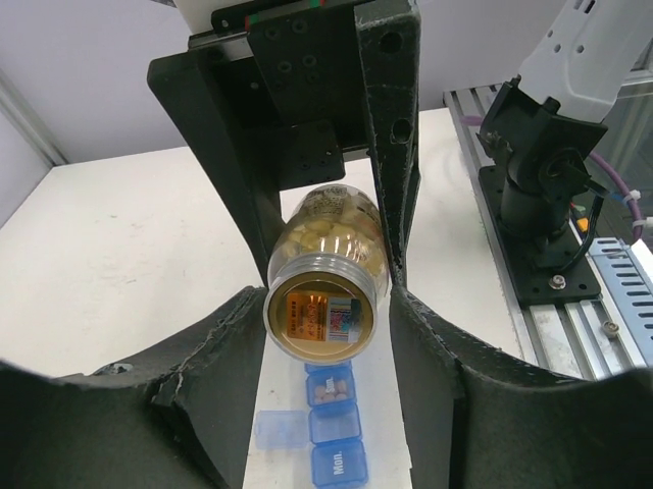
Question: Depth of the spot at (329, 429) from the viewer, in m?
Answer: ~0.301 m

Question: distance from camera to the spot at (48, 344), in m?
Answer: ~0.439 m

Question: Find out if the spot at (237, 234) is farther than 0.29 m from the camera
Write 1 for yes and 0 for no.
Answer: 1

Question: Give me the depth of the spot at (220, 343). I need it in m.
Answer: ~0.090 m

Question: depth of the spot at (410, 22)
I need it in m.
Answer: ~0.131 m

